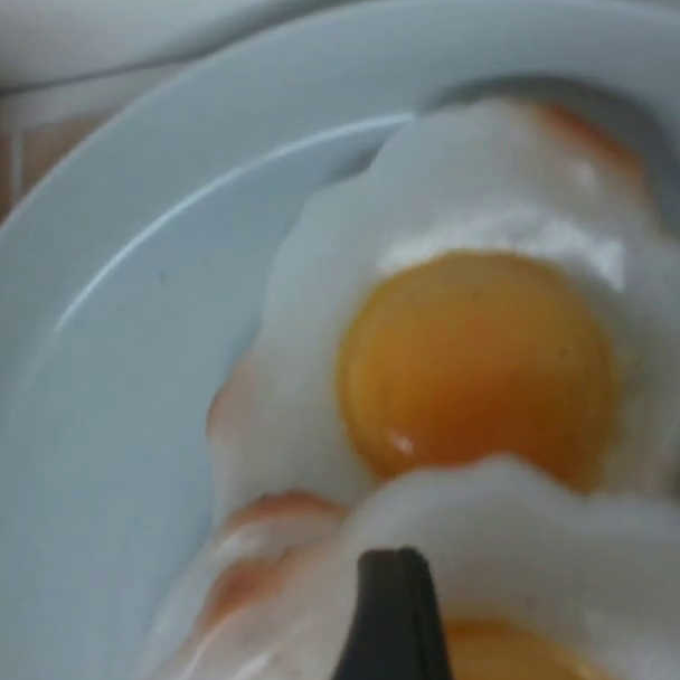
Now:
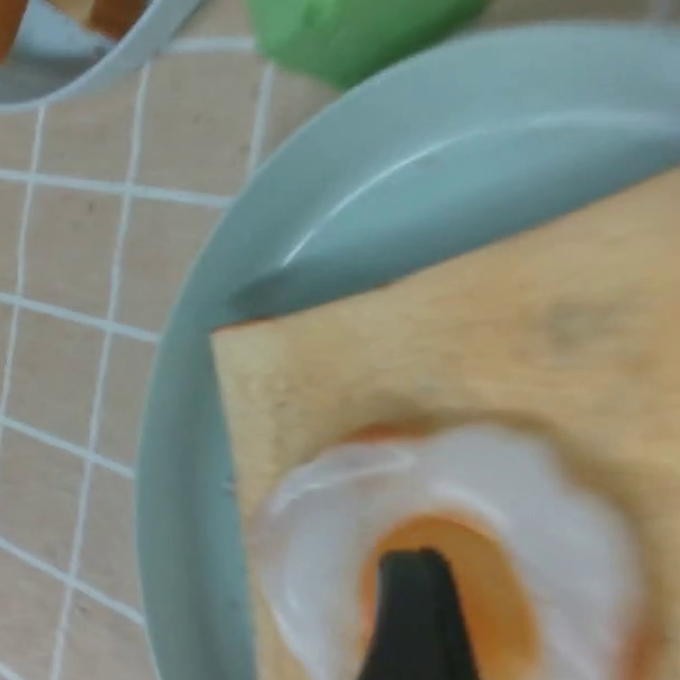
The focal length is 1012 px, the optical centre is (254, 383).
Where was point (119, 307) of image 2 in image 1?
out of view
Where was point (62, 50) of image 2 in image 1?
out of view
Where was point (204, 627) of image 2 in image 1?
out of view
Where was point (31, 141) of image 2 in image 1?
out of view
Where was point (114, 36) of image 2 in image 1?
out of view
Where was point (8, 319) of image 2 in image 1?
out of view
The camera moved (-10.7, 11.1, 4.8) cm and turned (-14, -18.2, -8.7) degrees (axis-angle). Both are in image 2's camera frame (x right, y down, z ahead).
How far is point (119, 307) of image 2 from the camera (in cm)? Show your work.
Match in image 1: out of view, so can't triangulate
Estimated depth ≈ 32.1 cm
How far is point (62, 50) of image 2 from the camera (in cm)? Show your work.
Match in image 1: out of view, so can't triangulate
Estimated depth ≈ 33.2 cm
